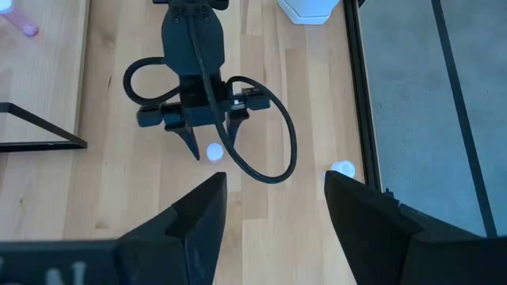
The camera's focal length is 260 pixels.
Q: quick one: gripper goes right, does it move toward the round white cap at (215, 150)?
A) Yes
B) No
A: B)
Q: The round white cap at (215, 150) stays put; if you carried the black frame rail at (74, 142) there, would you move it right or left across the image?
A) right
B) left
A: A)
